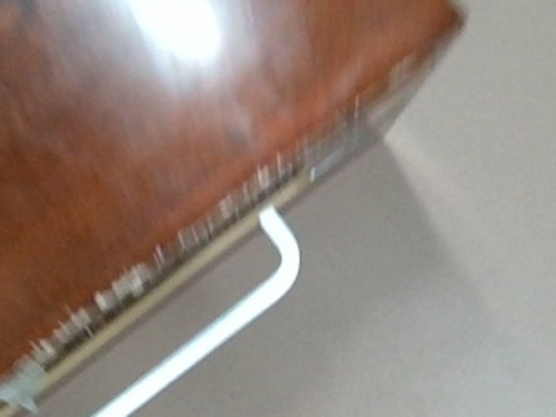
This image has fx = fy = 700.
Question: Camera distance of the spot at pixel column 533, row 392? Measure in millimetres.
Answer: About 437 millimetres

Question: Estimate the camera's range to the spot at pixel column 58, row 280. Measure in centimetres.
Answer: About 23.6 centimetres

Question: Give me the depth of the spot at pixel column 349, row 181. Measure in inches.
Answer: About 17.7 inches

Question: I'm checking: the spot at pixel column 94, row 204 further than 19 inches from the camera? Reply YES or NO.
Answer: NO

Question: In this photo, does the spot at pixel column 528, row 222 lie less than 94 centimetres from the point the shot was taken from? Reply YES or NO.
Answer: YES

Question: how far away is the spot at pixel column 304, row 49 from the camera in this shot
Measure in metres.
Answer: About 0.245 metres

